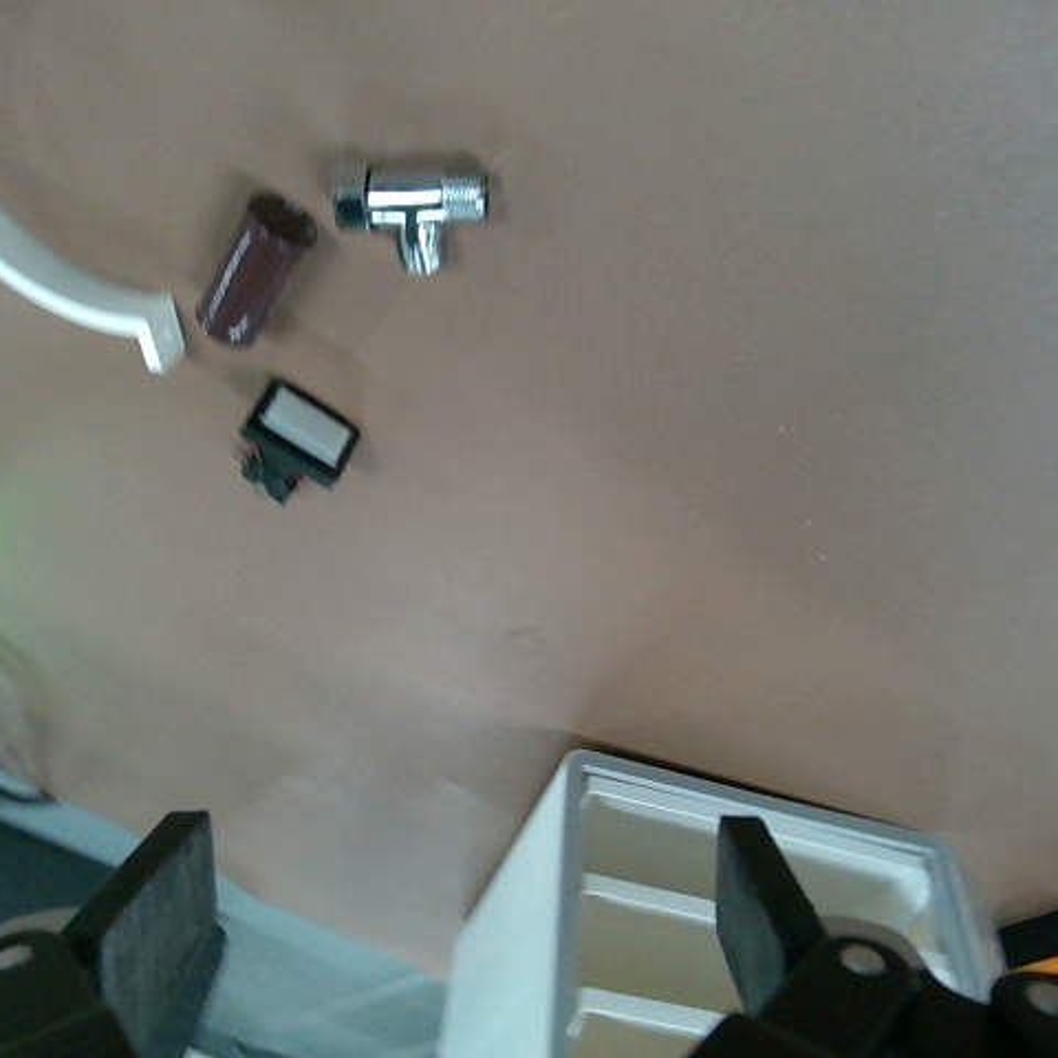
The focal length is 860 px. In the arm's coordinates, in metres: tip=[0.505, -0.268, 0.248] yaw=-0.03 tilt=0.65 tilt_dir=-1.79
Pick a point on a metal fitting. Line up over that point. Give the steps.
Metal fitting: at (415, 203)
Going straight down, the gripper lands at: (572, 282)
Gap right in the image ≈ -0.058 m
Gap up in the image ≈ 0.038 m
Image right, in the arm's axes = (cos(yaw), sin(yaw)) = (cos(-0.03), sin(-0.03)) = (1.000, -0.030)
Image up, in the arm's axes = (-sin(yaw), cos(yaw)) = (0.030, 1.000)
Move = gap right · image right + gap up · image up = -0.058 · (1.000, -0.030) + 0.038 · (0.030, 1.000) = (-0.057, 0.040) m
Target = tip + move = (0.505, -0.268) + (-0.057, 0.040) = (0.448, -0.228) m
Length of the move = √((-0.057)² + 0.040²) = 0.070 m
Lined up to begin with (within 0.02 m)? 0.070 ≥ 0.02, so no
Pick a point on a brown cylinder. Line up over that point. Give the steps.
Brown cylinder: at (274, 241)
Going straight down, the gripper lands at: (572, 282)
Gap right in the image ≈ -0.115 m
Gap up in the image ≈ 0.025 m
Image right, in the arm's axes = (cos(yaw), sin(yaw)) = (cos(-0.03), sin(-0.03)) = (1.000, -0.030)
Image up, in the arm's axes = (-sin(yaw), cos(yaw)) = (0.030, 1.000)
Move = gap right · image right + gap up · image up = -0.115 · (1.000, -0.030) + 0.025 · (0.030, 1.000) = (-0.114, 0.028) m
Target = tip + move = (0.505, -0.268) + (-0.114, 0.028) = (0.391, -0.240) m
Length of the move = √((-0.114)² + 0.028²) = 0.117 m
Lined up to begin with (within 0.02 m)? 0.117 ≥ 0.02, so no
